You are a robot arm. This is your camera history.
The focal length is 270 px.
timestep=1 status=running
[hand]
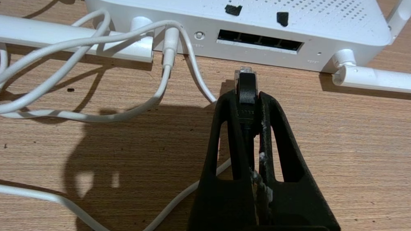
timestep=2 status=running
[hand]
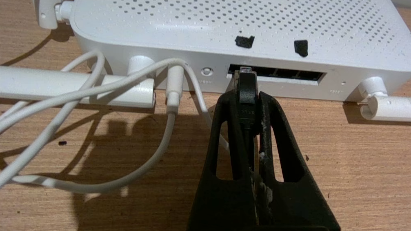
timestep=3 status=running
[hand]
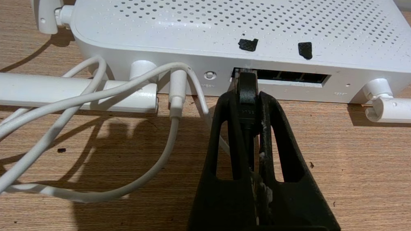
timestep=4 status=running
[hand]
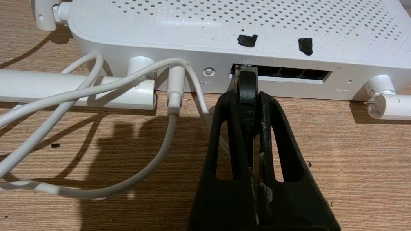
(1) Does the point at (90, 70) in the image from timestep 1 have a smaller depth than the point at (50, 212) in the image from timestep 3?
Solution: Nope.
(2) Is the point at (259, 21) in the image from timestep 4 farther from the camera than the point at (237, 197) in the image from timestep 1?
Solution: Yep.
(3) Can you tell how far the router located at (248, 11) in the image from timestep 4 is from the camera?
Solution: 14.4cm.
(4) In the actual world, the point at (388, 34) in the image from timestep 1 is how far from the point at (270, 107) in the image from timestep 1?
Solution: 13.6cm.
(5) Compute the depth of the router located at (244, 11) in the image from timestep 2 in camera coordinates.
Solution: 14.8cm.
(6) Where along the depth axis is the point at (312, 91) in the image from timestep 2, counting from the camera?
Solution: 16.1cm.
